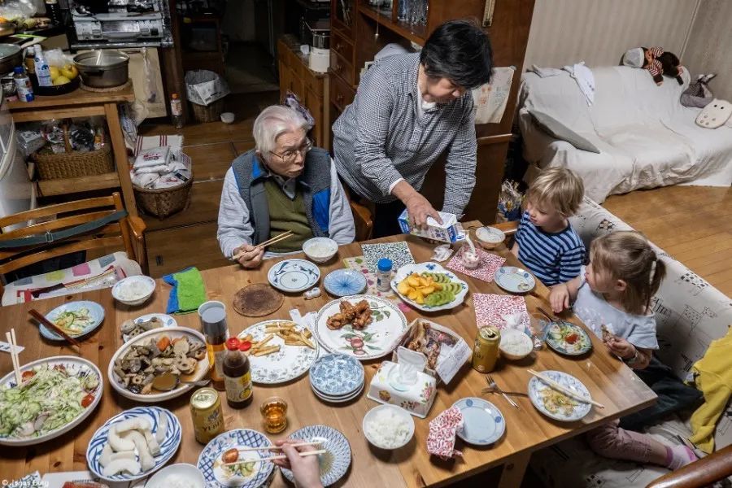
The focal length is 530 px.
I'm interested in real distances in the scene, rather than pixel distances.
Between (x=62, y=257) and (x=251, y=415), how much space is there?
1.81 meters

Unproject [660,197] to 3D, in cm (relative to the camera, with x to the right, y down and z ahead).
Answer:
(247, -39, 448)

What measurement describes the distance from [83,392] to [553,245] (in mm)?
1796

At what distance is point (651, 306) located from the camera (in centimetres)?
205

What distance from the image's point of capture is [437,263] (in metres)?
2.04

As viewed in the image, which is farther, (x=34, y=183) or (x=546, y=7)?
(x=546, y=7)

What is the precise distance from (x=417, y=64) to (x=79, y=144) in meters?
2.42

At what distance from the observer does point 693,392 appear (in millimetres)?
1884

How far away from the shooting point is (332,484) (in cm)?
124

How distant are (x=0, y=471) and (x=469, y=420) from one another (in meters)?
1.16

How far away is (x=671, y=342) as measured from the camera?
2.02 meters

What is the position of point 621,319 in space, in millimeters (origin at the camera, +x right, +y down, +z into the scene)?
(886, 261, 1852)

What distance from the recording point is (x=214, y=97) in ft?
16.9

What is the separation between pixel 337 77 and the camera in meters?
3.86

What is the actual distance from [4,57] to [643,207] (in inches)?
178

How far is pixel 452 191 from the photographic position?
96.4 inches

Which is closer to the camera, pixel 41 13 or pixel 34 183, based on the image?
pixel 34 183

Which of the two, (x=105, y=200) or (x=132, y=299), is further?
(x=105, y=200)

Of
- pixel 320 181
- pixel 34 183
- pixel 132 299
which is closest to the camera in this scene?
pixel 132 299

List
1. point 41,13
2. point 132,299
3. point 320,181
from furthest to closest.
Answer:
point 41,13, point 320,181, point 132,299

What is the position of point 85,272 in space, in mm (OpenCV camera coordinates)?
(-1226, 126, 2338)

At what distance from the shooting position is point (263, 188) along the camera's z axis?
7.10 ft

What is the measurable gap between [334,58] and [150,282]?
2.59 meters
